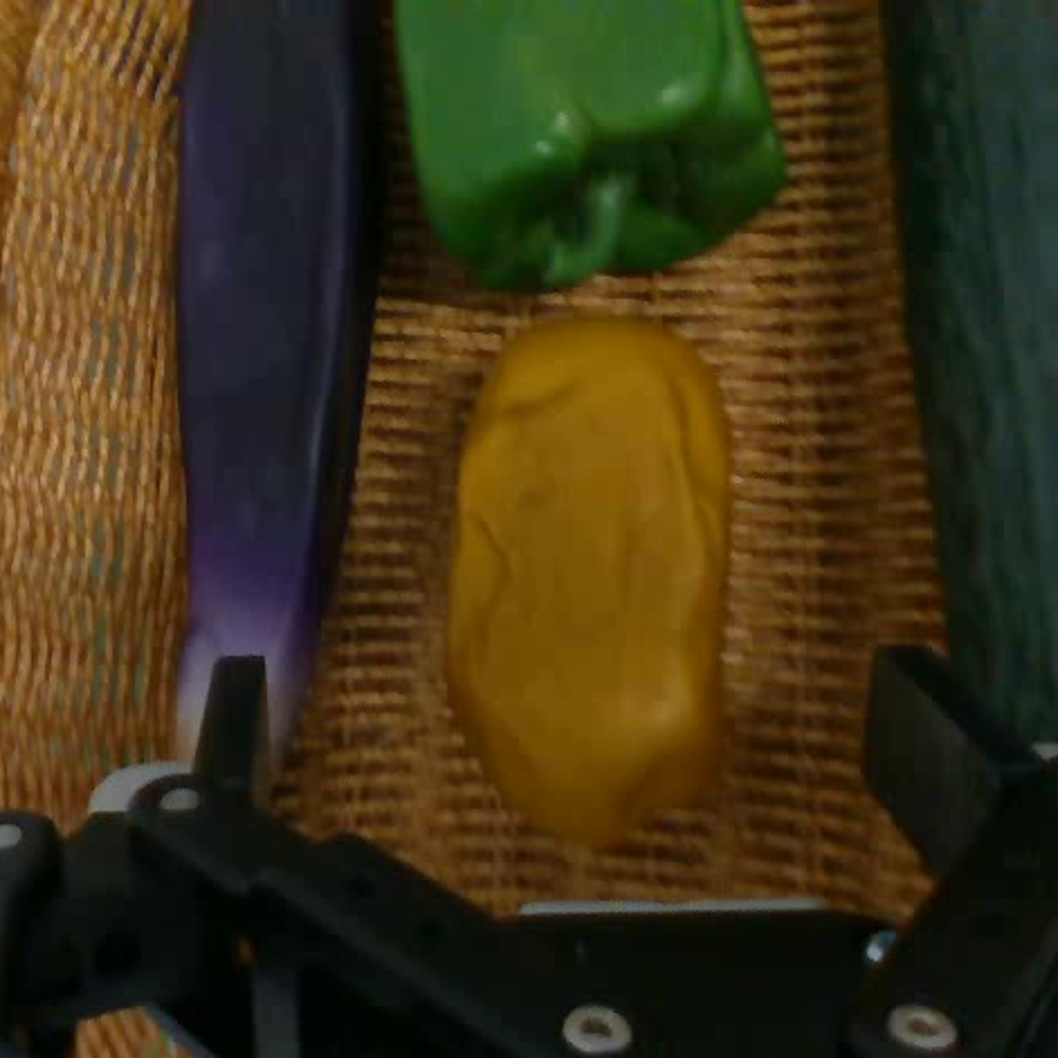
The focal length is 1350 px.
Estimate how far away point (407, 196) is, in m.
0.286
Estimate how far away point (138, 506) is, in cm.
27.3
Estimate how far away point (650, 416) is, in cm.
22.6
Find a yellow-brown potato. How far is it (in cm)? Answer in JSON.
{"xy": [591, 573], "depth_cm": 22.3}
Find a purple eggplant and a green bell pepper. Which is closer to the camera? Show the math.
Purple eggplant: at (275, 338), depth ≈ 25.9 cm
Green bell pepper: at (587, 115), depth ≈ 22.7 cm
Depths: 22.7 < 25.9
Closer: green bell pepper
